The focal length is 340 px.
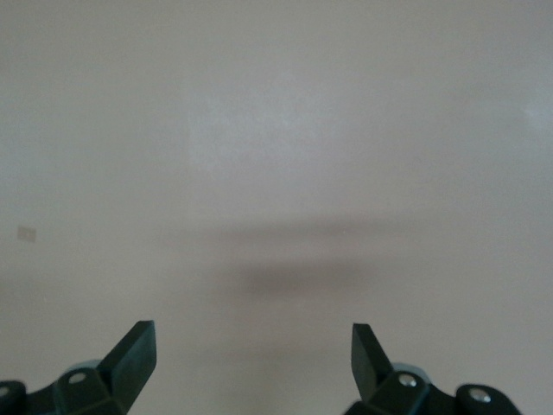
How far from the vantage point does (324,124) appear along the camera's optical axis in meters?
0.536

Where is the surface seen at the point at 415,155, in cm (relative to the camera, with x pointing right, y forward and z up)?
(22.2, 54.2, 8.7)

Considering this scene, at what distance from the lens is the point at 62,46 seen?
0.520 metres

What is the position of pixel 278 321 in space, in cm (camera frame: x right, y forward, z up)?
(0.0, 57.1, -19.2)

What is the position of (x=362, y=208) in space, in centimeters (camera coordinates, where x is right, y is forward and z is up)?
(13.8, 55.1, 0.0)

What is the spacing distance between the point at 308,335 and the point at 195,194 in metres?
0.308

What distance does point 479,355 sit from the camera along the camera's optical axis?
1.890 feet

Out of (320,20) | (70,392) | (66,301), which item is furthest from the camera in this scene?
(66,301)

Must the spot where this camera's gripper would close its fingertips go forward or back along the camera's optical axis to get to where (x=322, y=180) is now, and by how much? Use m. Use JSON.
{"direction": "forward", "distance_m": 0.382}

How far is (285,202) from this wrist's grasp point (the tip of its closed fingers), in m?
0.392

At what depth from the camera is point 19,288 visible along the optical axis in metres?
0.563

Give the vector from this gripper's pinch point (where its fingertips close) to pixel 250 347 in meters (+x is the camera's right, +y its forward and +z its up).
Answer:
(-0.039, 0.412, -0.179)

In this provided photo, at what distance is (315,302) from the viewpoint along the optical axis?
0.567 meters

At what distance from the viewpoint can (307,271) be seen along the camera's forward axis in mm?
562

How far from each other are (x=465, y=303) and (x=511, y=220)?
15.9 centimetres

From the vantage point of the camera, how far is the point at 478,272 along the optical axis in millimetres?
563

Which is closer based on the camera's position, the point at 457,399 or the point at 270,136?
the point at 457,399

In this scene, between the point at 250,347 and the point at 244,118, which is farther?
the point at 250,347

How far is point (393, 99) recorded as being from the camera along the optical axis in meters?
0.532

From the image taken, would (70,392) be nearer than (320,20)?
Yes

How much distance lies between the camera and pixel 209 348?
1.889ft

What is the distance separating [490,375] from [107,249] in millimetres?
694

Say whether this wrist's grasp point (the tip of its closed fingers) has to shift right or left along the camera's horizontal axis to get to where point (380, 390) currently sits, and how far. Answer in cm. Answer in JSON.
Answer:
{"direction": "right", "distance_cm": 4.2}

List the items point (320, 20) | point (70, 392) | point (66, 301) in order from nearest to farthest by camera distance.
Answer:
point (70, 392)
point (320, 20)
point (66, 301)

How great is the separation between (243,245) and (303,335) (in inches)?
7.44

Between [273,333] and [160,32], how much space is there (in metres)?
0.523

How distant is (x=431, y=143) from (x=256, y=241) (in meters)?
0.328
